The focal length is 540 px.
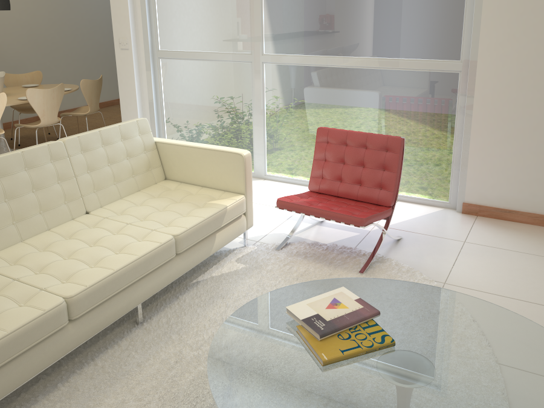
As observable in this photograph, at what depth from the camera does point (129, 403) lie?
8.22 ft

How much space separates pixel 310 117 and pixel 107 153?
2.09 m

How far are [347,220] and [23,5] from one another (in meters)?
6.75

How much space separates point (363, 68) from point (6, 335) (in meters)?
3.50

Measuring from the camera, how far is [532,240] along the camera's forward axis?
4.04 m

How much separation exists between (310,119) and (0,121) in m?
3.86

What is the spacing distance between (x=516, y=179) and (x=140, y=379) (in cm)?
323

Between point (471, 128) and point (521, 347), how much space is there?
252cm

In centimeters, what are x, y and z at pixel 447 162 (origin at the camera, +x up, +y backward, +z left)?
(35, -456, -151)

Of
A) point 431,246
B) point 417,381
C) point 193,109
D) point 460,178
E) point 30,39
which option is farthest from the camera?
point 30,39

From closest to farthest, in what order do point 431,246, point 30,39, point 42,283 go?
point 42,283 → point 431,246 → point 30,39

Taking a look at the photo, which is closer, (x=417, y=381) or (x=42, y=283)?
(x=417, y=381)

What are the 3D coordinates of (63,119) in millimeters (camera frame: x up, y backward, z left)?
(1350, -8566, 3352)

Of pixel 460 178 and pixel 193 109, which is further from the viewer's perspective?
pixel 193 109

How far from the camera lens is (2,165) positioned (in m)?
3.04

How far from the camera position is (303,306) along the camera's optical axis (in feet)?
7.85

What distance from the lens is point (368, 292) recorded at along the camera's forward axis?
2591 mm

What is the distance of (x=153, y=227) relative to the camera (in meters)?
3.29

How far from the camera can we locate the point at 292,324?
2356 millimetres

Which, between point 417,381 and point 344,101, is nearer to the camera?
point 417,381

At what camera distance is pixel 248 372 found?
2.07 meters

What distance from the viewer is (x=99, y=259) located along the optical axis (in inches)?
115

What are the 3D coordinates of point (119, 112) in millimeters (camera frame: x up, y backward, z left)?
(1575, -9115, 2603)
